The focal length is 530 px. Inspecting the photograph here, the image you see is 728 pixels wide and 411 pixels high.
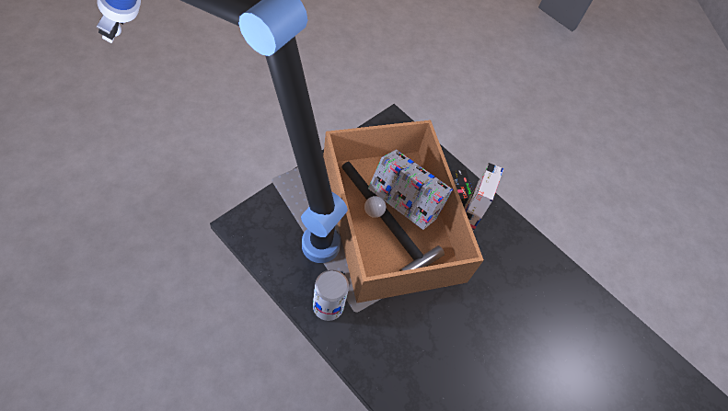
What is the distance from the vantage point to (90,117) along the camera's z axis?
93.08 inches

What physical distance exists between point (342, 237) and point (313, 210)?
0.183 m

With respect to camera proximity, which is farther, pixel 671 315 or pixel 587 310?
pixel 671 315

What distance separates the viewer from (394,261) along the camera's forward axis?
1.203 meters

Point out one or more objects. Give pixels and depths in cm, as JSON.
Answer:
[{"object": "can", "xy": [329, 294], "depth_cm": 101.9}, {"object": "box", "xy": [410, 188], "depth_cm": 116.1}, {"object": "ball", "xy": [375, 207], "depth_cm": 119.6}, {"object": "hammer", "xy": [395, 226], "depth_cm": 122.1}]

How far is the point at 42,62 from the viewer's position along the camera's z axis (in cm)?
248.9

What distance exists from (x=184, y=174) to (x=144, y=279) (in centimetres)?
49.1

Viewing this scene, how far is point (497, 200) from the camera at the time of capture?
1.328 m

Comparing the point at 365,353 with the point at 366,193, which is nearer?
the point at 365,353

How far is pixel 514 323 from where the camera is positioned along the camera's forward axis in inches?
45.86

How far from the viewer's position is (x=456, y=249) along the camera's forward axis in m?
1.218

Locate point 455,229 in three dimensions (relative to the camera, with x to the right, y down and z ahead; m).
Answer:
(0.208, 0.055, 1.206)

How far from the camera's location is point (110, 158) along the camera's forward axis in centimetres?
226.7

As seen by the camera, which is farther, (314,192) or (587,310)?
(587,310)

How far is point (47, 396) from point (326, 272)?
1.319 meters

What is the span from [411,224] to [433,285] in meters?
0.166

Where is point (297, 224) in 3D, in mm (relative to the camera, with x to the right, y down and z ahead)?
(-154, 45, 1226)

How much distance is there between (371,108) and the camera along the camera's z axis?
2589 millimetres
